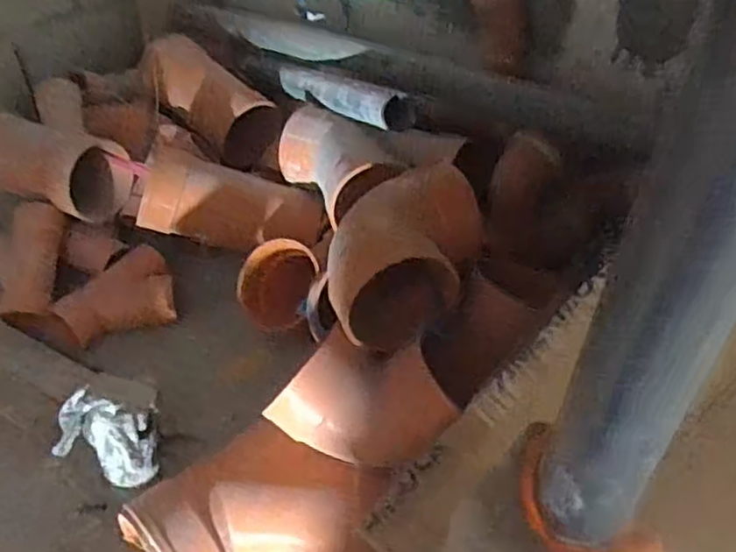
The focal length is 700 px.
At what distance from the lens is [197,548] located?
0.63 m

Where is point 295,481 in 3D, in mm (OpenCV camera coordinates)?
(-70, 200, 686)

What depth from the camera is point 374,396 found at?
63.8 cm

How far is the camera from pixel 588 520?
329mm

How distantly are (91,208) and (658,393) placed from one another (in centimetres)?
87.4

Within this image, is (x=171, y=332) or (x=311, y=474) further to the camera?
(x=171, y=332)

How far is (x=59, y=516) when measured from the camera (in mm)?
742

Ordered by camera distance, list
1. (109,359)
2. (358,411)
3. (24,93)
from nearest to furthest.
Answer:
1. (358,411)
2. (109,359)
3. (24,93)

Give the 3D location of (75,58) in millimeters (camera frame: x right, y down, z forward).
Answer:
(-523, -390, 1262)

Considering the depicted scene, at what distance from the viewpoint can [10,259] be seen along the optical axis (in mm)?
948

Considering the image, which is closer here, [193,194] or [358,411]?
[358,411]

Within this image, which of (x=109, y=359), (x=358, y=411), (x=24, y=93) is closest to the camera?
(x=358, y=411)

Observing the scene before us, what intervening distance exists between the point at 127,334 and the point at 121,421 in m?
0.26

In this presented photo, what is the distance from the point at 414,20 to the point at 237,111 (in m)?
0.30

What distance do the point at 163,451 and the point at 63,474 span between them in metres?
0.12

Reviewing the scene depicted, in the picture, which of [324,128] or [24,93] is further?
[24,93]

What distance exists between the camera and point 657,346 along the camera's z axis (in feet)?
0.87

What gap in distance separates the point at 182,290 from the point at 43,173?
0.843 ft

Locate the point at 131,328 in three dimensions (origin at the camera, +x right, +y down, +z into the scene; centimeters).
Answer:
(-30.7, 6.8, 91.6)

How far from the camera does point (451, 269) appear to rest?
0.66 m

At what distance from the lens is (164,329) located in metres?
0.93

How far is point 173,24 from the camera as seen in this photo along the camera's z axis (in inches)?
52.88

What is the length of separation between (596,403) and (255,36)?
41.96 inches
